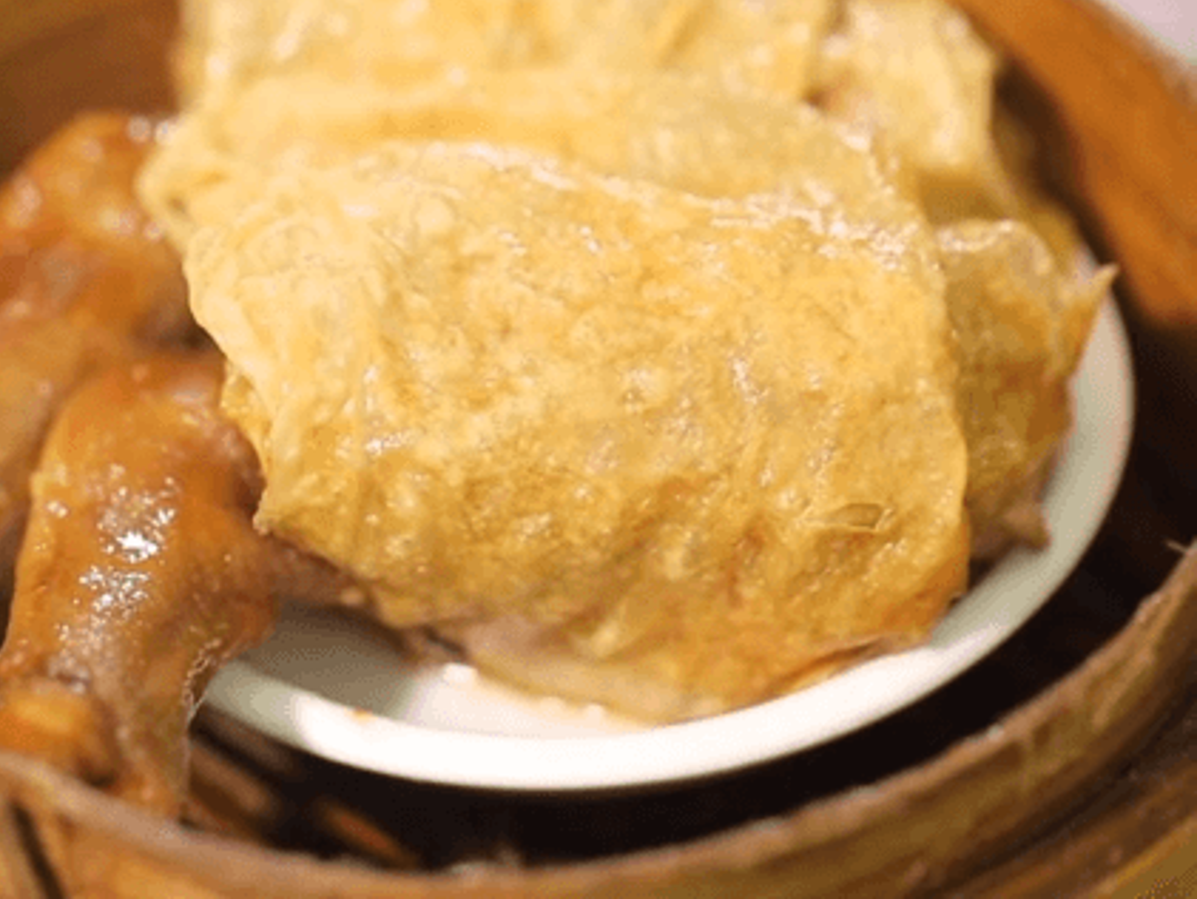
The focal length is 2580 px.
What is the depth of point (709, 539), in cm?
23.6
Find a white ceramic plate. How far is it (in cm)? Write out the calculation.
Position in the image: (592, 746)
Endpoints: (226, 712), (1087, 541)
Apparent size = sqrt((1087 - 226)**2 + (712 - 541)**2) = 878 px
Actual size ~ 8.2 cm
Distance from the camera = focal length * actual size / apparent size = 2580 * 8.2 / 878 = 24.1 cm
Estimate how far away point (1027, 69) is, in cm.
29.1
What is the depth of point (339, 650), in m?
0.253
